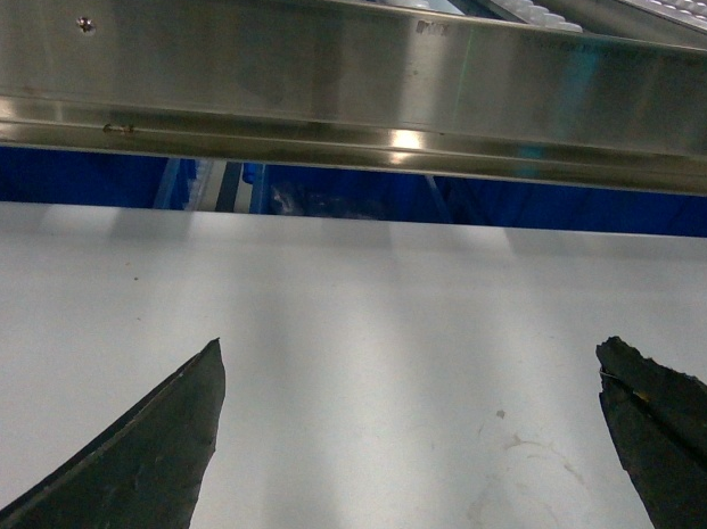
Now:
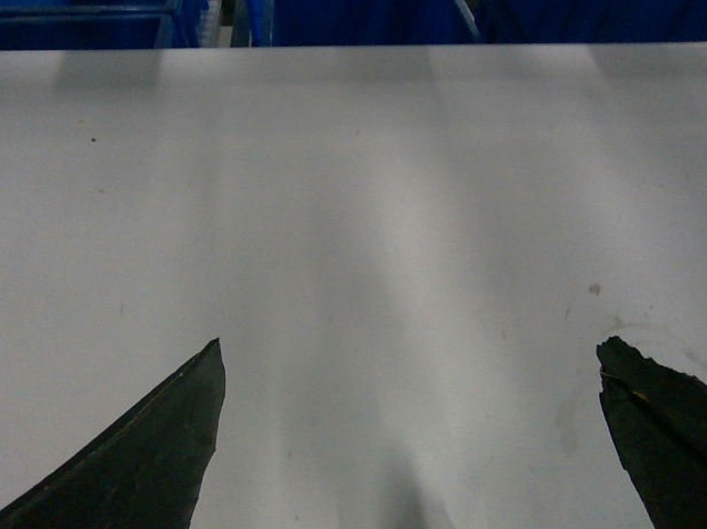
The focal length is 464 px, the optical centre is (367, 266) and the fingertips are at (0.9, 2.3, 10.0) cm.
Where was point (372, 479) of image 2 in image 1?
out of view
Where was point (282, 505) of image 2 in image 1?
out of view
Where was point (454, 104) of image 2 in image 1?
[406, 267]
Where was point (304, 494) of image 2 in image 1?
out of view
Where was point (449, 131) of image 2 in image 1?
[400, 287]
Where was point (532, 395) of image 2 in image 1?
[450, 493]
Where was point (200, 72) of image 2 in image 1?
[220, 230]
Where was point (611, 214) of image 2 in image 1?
[515, 357]
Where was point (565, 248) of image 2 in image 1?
[480, 381]
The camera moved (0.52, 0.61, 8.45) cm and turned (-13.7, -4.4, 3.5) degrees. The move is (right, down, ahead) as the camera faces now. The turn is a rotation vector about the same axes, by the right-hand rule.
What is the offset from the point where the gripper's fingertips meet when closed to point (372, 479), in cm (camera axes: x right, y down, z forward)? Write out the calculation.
Same point in image 1: out of view, so can't triangulate
Estimated depth ~ 17.1 cm
Right of the camera = (x - centre x) * depth / focal length = (372 - 367) * 17.1 / 464 = 0.2 cm
Down from the camera = (y - centre y) * depth / focal length = (479 - 266) * 17.1 / 464 = 7.8 cm
Offset = (right, down, depth) - fingertips = (0.2, 7.8, 17.1) - (0.9, 2.3, 10.0) = (-0.7, 5.5, 7.1) cm
Is that point where the fingertips would close? no
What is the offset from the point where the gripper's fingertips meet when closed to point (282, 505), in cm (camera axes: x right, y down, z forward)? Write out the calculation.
Same point in image 1: out of view, so can't triangulate
Estimated depth ~ 16.5 cm
Right of the camera = (x - centre x) * depth / focal length = (282 - 367) * 16.5 / 464 = -3.0 cm
Down from the camera = (y - centre y) * depth / focal length = (505 - 266) * 16.5 / 464 = 8.5 cm
Offset = (right, down, depth) - fingertips = (-3.0, 8.5, 16.5) - (0.9, 2.3, 10.0) = (-3.9, 6.2, 6.5) cm
Is that point where the fingertips would close? no
